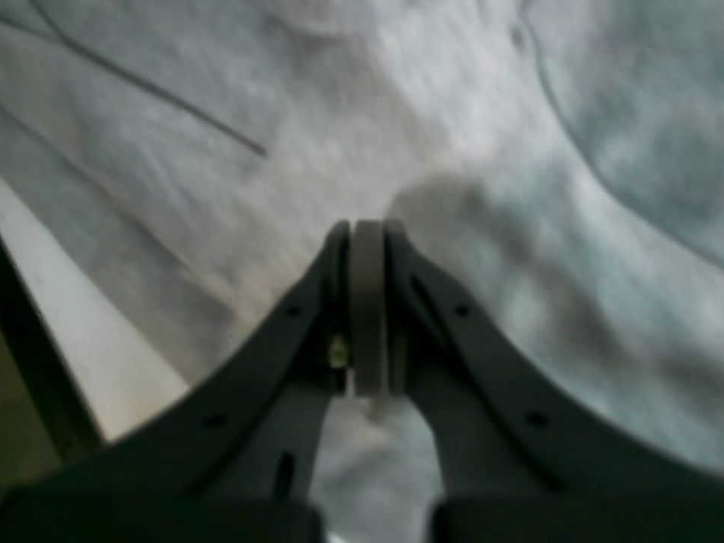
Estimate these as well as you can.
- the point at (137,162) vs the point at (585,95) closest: the point at (585,95)
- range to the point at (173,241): 20cm
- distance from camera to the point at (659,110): 12cm
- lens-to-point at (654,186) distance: 12cm
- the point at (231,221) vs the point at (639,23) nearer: the point at (639,23)
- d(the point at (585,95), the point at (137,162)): 20cm
